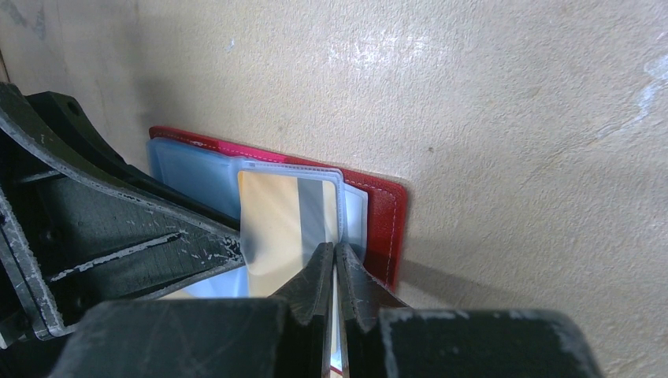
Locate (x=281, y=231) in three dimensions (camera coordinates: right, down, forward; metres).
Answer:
(-0.028, 0.018, 0.165)

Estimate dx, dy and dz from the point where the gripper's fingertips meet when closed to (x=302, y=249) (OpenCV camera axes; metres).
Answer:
(-0.016, 0.000, 0.014)

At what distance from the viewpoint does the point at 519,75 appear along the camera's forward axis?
9.9cm

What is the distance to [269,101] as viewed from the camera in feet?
0.50

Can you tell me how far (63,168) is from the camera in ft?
0.43

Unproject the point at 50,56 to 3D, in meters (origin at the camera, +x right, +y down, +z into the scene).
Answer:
(-0.212, -0.101, 0.247)

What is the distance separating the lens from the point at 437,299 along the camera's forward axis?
0.453 feet

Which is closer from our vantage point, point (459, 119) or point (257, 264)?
point (459, 119)

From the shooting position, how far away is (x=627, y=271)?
100mm

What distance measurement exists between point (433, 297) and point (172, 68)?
0.17 metres

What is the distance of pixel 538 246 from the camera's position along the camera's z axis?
11.1 cm

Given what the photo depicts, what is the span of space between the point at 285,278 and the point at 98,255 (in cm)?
8.3

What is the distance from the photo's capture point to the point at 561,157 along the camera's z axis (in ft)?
0.33

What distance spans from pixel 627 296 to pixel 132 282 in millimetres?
187

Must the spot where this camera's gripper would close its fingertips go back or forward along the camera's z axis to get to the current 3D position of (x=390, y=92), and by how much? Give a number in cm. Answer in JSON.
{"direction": "back", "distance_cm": 2.7}

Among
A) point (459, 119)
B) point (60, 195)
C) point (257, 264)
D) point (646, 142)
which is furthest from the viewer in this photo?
point (257, 264)

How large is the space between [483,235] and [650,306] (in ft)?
0.16

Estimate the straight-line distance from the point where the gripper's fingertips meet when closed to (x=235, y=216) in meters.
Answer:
0.07

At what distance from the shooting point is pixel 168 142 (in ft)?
0.64

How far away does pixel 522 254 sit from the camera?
11.4 centimetres

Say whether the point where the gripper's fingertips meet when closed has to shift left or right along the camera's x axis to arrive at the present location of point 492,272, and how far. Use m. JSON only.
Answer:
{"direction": "right", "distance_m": 0.057}

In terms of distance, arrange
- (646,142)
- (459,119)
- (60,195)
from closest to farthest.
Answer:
1. (646,142)
2. (459,119)
3. (60,195)

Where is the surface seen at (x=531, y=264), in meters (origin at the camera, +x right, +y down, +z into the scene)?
(0.064, 0.024, 0.114)

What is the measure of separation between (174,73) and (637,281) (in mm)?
213

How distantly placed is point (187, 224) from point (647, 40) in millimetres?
169

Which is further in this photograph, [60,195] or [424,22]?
[60,195]
